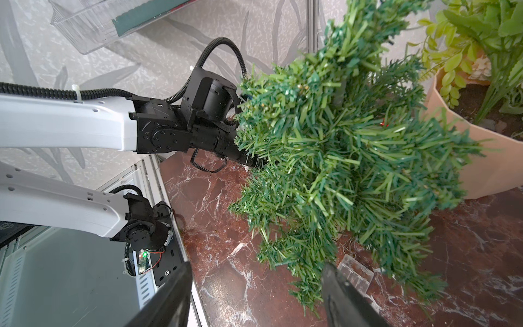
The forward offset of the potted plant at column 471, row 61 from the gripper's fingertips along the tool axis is 9.9 inches.
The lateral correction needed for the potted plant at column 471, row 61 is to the right.
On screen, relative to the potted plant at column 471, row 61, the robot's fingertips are lower.
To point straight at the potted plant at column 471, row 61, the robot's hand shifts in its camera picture up.
